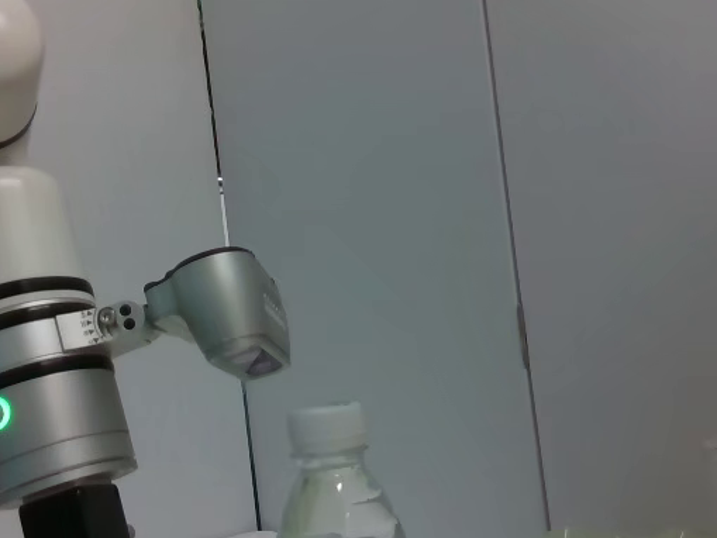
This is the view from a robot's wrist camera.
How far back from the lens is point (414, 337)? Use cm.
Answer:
71.7
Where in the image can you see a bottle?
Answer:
(333, 533)
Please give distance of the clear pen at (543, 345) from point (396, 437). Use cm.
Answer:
Not found.
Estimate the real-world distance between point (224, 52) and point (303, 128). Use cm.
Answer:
16.3
